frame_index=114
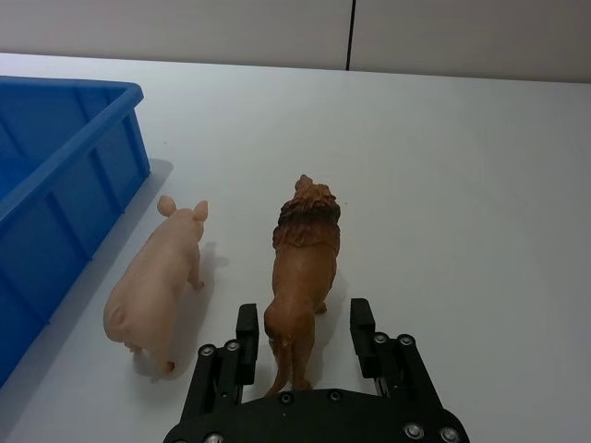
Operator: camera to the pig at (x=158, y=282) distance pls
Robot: roughly 16.2 cm
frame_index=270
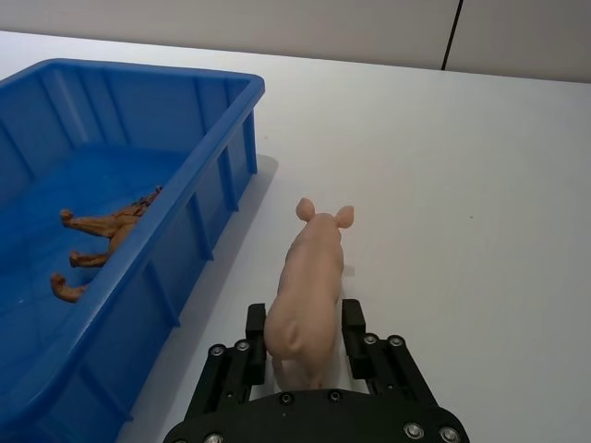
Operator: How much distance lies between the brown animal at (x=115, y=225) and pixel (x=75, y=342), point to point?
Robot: roughly 10.8 cm
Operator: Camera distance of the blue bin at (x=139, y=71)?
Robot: roughly 26.6 cm
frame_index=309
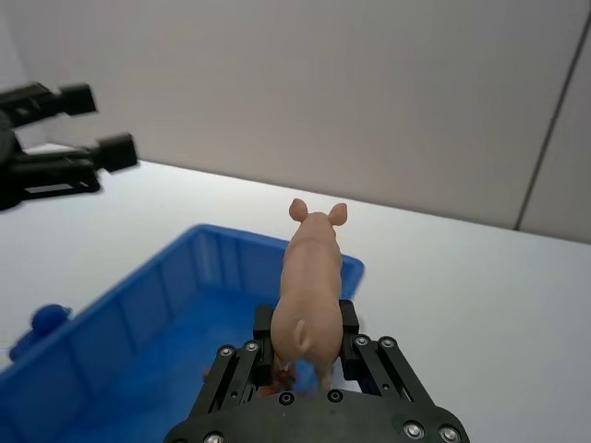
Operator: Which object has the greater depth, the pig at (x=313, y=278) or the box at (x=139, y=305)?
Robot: the box
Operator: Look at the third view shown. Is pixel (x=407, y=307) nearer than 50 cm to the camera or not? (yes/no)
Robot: yes
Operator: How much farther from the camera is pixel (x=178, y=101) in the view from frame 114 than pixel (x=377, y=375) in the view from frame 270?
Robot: 28.4 cm
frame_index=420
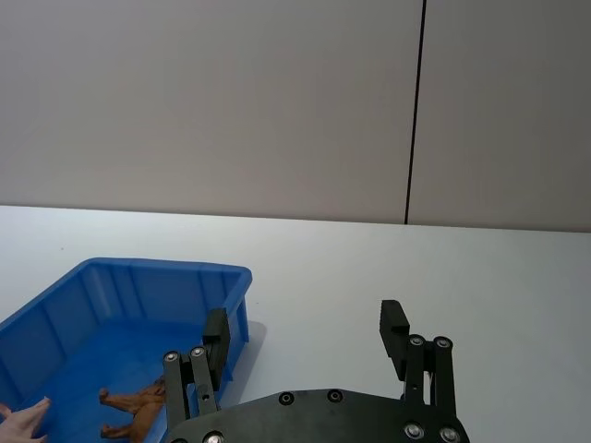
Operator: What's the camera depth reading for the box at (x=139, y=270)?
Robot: roughly 35.4 cm
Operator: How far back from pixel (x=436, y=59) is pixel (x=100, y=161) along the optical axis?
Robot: roughly 16.7 cm
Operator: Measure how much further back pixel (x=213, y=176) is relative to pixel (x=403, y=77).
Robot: roughly 12.0 cm
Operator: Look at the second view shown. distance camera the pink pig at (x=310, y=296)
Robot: roughly 15.6 cm
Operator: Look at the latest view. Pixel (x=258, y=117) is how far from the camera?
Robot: roughly 53.8 cm
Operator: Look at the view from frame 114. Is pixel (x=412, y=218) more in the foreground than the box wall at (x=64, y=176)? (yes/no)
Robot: no
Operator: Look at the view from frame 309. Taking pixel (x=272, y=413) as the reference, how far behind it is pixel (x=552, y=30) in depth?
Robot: roughly 29.4 cm
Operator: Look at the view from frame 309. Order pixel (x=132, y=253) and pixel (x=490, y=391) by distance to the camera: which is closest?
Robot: pixel (x=490, y=391)
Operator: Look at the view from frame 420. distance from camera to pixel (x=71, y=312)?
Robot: roughly 34.0 cm
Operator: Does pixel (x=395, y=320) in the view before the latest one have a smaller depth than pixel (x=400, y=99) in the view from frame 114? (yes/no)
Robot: yes
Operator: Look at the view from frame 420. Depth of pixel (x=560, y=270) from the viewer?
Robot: roughly 43.0 cm
